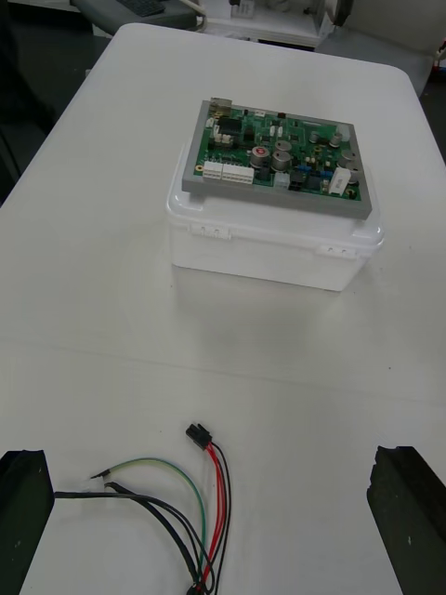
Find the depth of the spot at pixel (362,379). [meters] 0.420 m
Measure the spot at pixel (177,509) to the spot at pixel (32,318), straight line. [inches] 10.3 in
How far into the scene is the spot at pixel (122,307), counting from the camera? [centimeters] 44.1 cm
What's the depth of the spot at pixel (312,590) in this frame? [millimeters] 302 mm
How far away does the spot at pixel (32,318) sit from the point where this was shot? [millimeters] 420 mm
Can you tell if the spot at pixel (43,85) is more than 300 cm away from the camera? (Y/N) N
